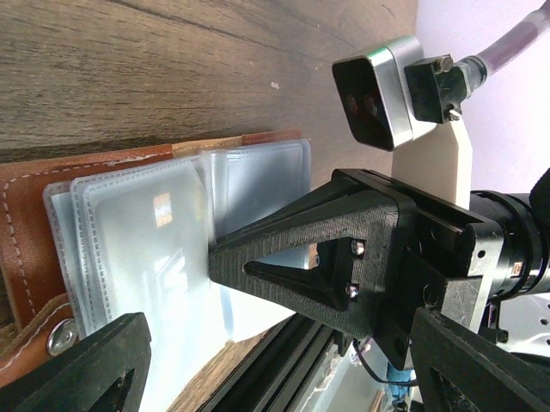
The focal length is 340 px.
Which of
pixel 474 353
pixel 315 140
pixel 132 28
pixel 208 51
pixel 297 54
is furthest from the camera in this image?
pixel 315 140

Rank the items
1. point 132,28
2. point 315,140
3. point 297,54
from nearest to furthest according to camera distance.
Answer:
point 132,28, point 297,54, point 315,140

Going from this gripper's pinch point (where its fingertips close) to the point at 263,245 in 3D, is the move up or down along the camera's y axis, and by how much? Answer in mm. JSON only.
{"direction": "up", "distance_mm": 19}

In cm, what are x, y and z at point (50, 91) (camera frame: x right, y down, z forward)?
(-6.2, -3.2, 9.0)

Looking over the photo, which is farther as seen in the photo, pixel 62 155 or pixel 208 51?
pixel 208 51

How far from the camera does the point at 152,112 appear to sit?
12.0 centimetres

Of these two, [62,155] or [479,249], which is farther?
[479,249]

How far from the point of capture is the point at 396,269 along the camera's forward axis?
143 millimetres

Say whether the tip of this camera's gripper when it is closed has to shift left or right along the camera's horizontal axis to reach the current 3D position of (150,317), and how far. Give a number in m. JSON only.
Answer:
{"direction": "left", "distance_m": 0.046}

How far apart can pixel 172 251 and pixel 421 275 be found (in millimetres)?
97

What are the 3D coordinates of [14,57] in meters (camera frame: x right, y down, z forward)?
(-0.065, -0.037, 0.082)

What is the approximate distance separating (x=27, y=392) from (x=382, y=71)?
139 mm

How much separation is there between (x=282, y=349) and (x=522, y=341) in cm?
24.8

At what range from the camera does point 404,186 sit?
0.16 m

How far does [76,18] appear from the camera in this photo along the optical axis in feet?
0.31

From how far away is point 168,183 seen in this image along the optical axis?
0.388 feet

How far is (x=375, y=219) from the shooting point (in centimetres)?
13.5

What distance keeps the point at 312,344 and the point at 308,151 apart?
19.1cm

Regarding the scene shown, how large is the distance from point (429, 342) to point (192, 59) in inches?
5.03

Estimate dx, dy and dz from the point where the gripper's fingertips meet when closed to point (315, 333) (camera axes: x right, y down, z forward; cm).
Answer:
(3.4, 8.2, 21.8)

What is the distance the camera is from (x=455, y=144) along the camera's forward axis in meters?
0.14

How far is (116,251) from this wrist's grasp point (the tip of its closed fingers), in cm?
5.5

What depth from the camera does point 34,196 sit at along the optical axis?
0.09 meters

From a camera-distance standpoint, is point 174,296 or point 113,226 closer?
point 113,226

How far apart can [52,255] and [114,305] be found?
0.078 ft

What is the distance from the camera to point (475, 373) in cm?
6.4

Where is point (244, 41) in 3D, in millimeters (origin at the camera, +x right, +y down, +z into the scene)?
(-16, -81, 161)
